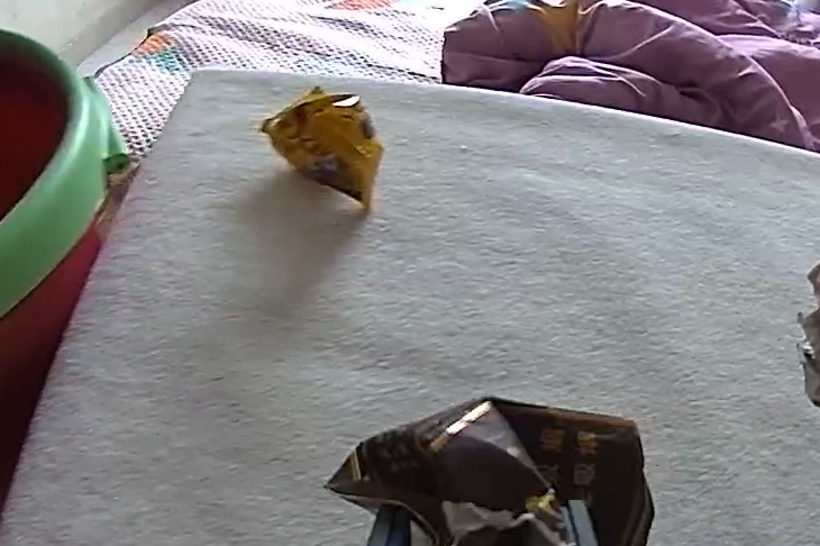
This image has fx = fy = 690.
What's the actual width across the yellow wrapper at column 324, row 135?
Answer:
1.6 in.
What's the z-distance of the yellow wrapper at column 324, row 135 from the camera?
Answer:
10.7 in.
